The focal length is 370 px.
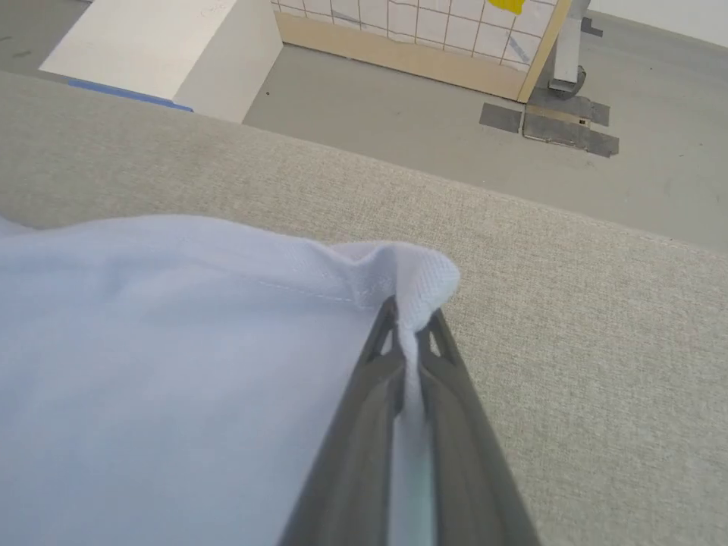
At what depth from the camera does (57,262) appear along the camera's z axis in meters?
0.18

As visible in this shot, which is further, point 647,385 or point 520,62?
point 520,62

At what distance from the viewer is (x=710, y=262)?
19.2 cm

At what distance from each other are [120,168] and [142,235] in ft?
0.20

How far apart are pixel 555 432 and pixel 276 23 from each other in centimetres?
79.9

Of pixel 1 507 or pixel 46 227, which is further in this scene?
pixel 46 227

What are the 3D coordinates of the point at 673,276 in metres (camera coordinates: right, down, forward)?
(0.169, 0.002, 0.187)

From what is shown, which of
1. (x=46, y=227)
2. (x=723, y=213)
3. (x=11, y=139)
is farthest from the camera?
(x=723, y=213)

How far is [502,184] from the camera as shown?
604mm

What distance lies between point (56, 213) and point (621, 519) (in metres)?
0.30

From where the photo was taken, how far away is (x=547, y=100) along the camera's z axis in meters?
0.65

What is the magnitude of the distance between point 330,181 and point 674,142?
730 millimetres

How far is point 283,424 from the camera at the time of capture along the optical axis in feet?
0.53

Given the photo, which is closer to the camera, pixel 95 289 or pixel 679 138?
pixel 95 289

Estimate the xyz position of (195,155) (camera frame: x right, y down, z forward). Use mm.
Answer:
(-96, -67, 221)

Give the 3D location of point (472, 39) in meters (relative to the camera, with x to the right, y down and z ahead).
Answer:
(0.177, -0.383, 0.590)

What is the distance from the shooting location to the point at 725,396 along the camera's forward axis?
16.0cm

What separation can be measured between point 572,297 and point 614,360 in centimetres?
3.5

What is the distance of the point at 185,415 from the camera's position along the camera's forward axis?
16.3cm

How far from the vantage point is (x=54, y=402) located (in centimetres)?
16.6

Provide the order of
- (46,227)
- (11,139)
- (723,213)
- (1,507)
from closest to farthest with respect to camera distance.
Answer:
(1,507) → (46,227) → (11,139) → (723,213)

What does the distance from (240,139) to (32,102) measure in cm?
13.7

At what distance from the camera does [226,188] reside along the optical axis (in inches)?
8.24
